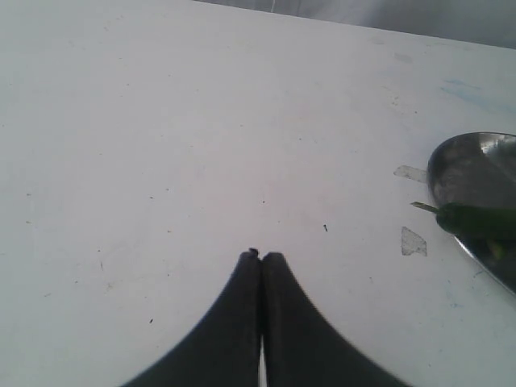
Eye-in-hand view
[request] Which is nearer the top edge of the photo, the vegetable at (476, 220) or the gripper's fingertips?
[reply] The vegetable at (476, 220).
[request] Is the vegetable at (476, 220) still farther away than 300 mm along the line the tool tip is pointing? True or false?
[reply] False.
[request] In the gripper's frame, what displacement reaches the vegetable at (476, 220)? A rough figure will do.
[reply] Right by 0.18 m / down by 0.08 m / forward by 0.20 m.
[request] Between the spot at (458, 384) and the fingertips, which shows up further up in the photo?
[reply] The fingertips.
